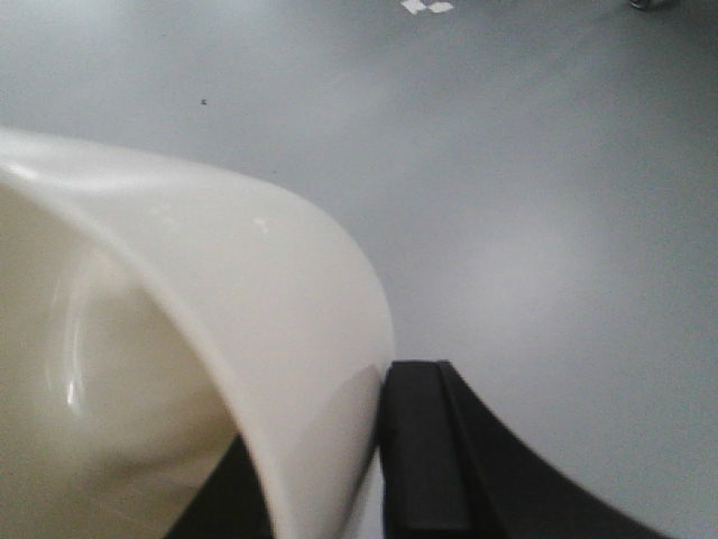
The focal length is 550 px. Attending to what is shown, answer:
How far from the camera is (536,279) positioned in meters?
1.174

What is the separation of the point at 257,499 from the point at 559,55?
1.635m

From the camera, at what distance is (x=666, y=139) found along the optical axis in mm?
1287

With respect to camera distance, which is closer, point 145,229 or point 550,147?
point 145,229

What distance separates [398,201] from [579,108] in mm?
508

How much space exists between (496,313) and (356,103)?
762 mm

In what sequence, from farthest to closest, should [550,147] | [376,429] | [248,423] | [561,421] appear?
[550,147]
[561,421]
[376,429]
[248,423]

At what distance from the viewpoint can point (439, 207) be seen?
52.41 inches

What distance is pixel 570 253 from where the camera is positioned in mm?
1188

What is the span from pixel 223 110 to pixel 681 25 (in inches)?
50.69

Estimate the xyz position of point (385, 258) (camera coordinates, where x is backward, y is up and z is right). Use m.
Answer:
(-1.288, -0.017, 0.058)

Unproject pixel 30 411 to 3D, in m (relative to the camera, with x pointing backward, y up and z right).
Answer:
(-0.150, -0.043, -0.088)

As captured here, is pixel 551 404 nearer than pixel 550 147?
Yes

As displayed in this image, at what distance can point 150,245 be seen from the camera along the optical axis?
0.095 m

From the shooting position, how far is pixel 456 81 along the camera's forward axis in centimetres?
154.9

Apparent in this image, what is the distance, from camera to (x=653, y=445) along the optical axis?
3.169ft

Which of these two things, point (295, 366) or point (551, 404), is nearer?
point (295, 366)

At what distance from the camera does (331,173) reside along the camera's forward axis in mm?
1468

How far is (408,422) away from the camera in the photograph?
0.097 m

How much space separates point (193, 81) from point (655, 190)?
54.30 inches

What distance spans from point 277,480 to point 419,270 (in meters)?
1.182

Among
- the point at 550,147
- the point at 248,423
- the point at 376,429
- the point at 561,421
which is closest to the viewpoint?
the point at 248,423

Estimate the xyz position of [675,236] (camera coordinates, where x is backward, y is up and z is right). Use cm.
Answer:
(-115.5, 3.1, 64.8)
